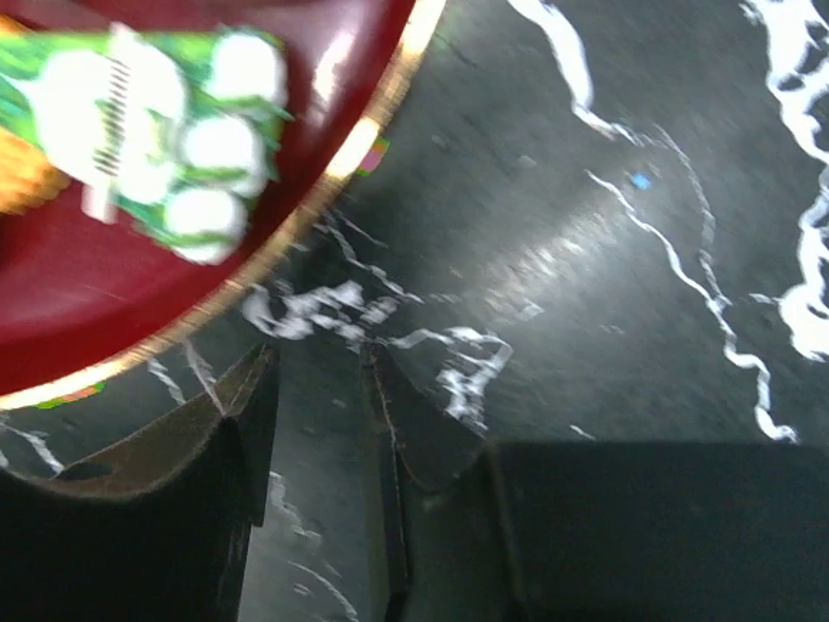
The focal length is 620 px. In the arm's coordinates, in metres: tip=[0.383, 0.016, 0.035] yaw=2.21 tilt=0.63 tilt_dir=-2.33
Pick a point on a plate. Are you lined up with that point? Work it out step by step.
Plate: at (78, 298)
Going straight down, the gripper lands at: (326, 329)
Offset right in the picture: about -0.068 m
Offset up in the picture: about 0.008 m
Picture right, in the arm's axes = (cos(yaw), sin(yaw)) = (cos(2.21), sin(2.21)) = (-0.597, 0.803)
Picture up, in the arm's axes = (-sin(yaw), cos(yaw)) = (-0.803, -0.597)
Move = offset right * picture right + offset up * picture up = -0.068 * (-0.597, 0.803) + 0.008 * (-0.803, -0.597) = (0.034, -0.059) m
Goal = tip + move = (0.383, 0.016) + (0.034, -0.059) = (0.417, -0.043) m
Length of the move = sqrt(0.034^2 + (-0.059)^2) = 0.068 m
Lined up (within 0.02 m)? 0.068 >= 0.02, so no
